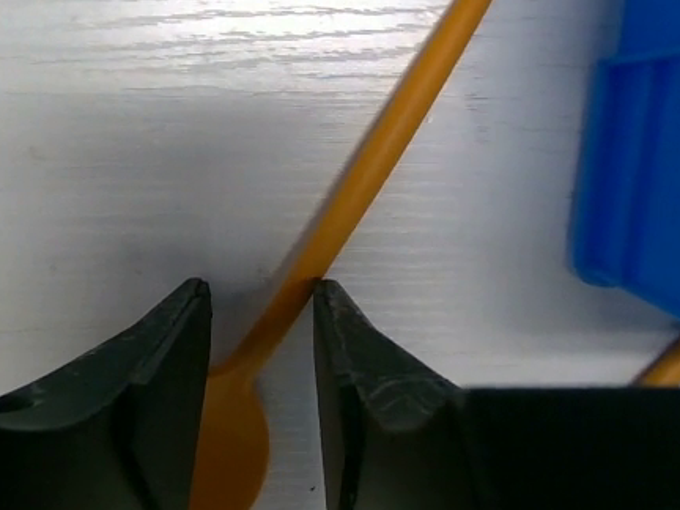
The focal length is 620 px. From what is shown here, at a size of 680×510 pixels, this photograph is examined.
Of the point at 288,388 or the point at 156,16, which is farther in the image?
the point at 288,388

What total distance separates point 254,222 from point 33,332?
6.0cm

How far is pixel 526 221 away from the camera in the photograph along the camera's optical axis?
6.23 inches

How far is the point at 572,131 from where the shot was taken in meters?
0.154

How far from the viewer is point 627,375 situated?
0.574 ft

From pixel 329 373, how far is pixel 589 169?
0.097m

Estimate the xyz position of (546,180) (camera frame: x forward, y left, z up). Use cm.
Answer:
(15.6, -5.1, 1.9)

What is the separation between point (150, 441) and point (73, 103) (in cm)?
8.6

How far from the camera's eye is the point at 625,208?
14.0 centimetres

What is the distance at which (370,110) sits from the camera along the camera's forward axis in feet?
0.474

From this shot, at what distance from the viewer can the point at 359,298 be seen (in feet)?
0.513

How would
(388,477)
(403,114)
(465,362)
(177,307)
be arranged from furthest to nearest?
(465,362) > (403,114) > (177,307) > (388,477)

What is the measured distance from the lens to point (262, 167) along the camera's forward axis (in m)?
0.144

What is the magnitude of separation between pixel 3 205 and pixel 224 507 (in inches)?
3.57

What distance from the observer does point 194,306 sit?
0.119 meters

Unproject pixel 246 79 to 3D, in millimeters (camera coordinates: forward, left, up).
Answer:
(138, 21, 40)

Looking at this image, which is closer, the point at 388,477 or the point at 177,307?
the point at 388,477

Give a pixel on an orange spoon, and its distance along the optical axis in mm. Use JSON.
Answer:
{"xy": [405, 140], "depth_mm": 145}
